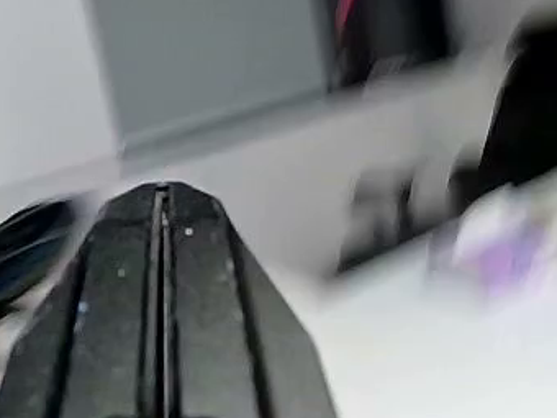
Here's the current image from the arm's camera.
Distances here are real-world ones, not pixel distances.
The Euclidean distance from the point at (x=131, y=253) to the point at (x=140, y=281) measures 0.5 cm.
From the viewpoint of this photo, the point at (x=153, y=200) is 7.9 cm away.
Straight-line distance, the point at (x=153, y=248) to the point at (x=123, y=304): 1.0 cm.
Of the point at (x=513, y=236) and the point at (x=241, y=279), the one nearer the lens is the point at (x=241, y=279).
